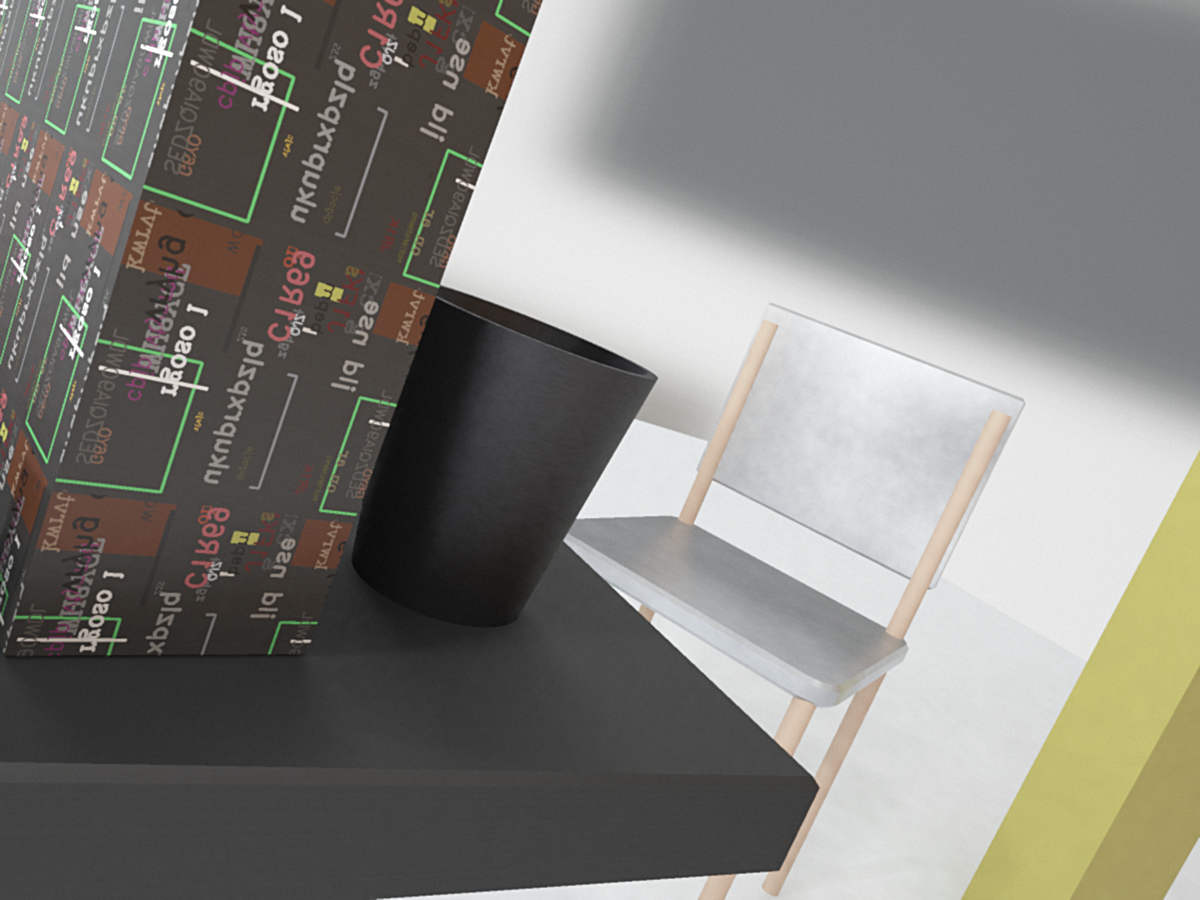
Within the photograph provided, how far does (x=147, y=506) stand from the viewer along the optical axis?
163mm

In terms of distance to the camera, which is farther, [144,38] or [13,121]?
[13,121]

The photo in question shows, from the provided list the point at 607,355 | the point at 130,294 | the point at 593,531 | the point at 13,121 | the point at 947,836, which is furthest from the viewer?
the point at 947,836

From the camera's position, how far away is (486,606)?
0.801 feet

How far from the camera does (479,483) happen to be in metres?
0.228

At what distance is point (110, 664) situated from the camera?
16.8 centimetres

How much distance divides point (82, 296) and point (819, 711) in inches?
91.51

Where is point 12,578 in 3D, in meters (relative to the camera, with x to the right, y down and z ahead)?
(-0.103, 0.022, 0.161)

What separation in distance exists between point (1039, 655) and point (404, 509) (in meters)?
4.298

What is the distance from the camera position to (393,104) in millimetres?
163

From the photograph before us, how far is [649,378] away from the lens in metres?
0.240

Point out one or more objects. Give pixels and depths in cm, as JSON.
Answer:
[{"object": "cup", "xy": [489, 459], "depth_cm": 22.6}]

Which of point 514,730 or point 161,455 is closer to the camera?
point 161,455

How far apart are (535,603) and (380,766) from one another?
0.367 ft

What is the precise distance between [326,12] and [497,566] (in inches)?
5.38

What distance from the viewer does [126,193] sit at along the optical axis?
0.487 feet

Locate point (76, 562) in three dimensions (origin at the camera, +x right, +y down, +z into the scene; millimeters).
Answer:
(-91, 19, 159)

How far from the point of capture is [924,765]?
2.216 m
